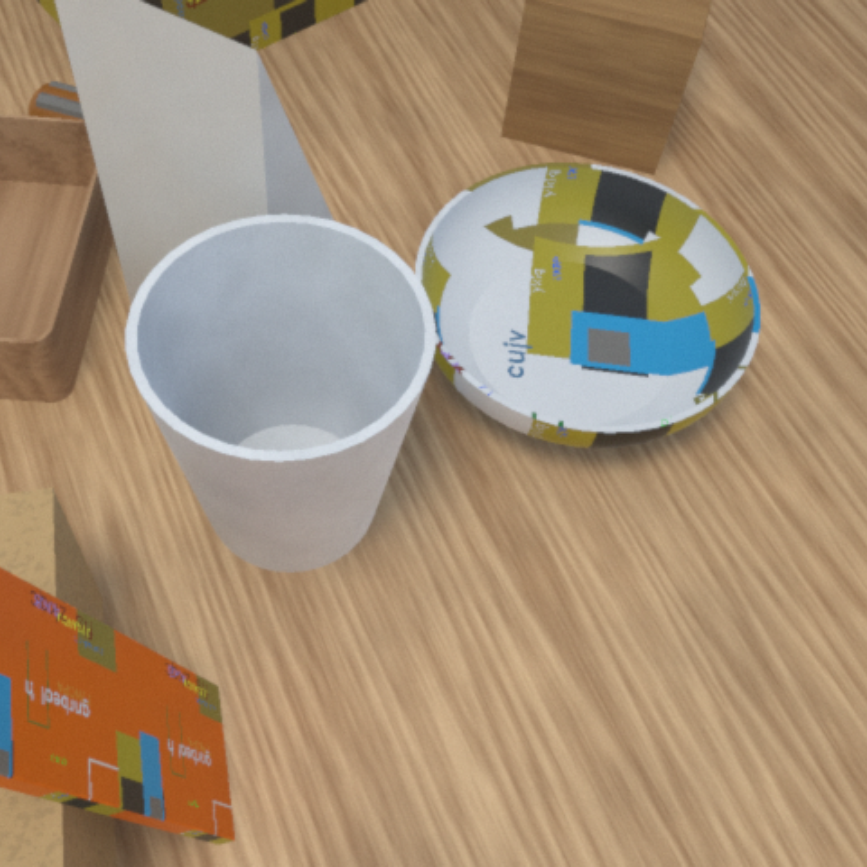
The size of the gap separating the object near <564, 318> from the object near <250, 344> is 2.8 centimetres.
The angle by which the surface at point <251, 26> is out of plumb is 0 deg.
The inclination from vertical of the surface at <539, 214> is 38 deg.
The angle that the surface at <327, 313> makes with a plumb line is 8 deg.
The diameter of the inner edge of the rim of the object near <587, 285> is 12.1 centimetres.
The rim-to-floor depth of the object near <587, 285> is 3.2 centimetres.
